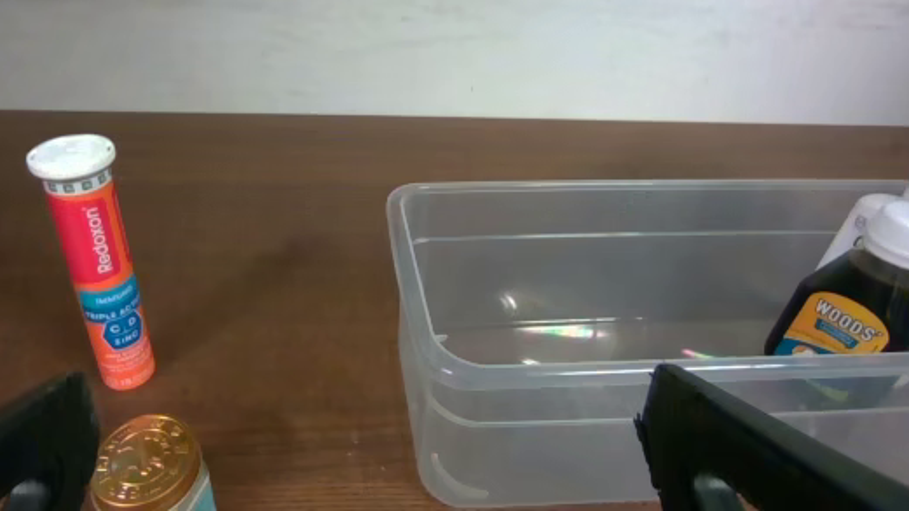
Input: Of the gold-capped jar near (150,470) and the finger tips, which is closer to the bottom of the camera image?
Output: The gold-capped jar near (150,470) is closer to the bottom edge than the finger tips.
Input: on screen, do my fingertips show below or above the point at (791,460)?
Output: The fingertips appear above the point at (791,460) in the image.
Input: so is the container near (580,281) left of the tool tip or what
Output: no
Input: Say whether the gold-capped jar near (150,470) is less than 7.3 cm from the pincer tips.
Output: no
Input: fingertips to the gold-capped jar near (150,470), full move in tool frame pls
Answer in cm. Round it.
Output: Move 8 cm left, 11 cm down and 7 cm forward.
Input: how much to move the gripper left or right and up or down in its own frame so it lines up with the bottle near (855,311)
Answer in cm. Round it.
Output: To center the bottle near (855,311) on the tool axis, the gripper moves 24 cm right and 10 cm down.
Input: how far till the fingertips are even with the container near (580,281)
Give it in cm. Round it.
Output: 21 cm in the pointing direction.
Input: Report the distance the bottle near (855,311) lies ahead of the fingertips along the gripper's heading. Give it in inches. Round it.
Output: Approx. 6 in.
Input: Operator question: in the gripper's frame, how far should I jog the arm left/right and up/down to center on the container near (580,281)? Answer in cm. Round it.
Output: To center the container near (580,281) on the tool axis, the gripper moves 12 cm right and 12 cm down.
